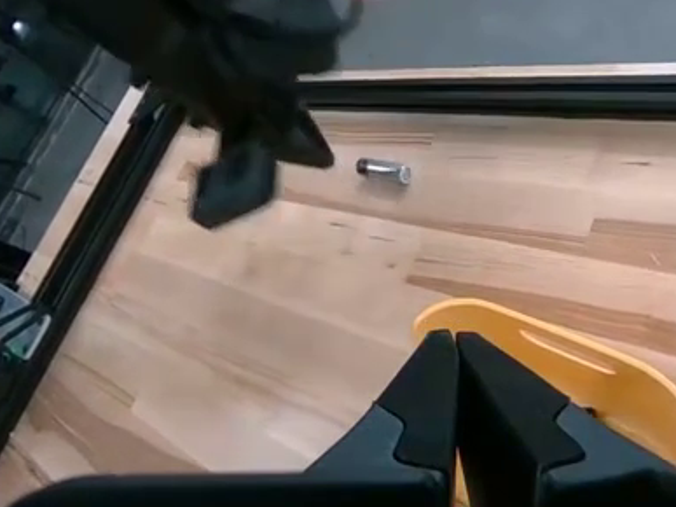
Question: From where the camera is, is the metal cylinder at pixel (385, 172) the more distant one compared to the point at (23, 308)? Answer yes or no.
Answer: No.

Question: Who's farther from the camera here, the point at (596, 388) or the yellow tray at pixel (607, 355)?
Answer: The point at (596, 388).

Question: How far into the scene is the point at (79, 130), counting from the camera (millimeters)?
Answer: 3259 millimeters.

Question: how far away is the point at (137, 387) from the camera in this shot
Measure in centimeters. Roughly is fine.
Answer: 54 centimeters.

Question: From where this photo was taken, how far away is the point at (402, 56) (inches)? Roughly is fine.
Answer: 74 inches.

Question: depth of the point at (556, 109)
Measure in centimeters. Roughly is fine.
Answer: 38 centimeters.

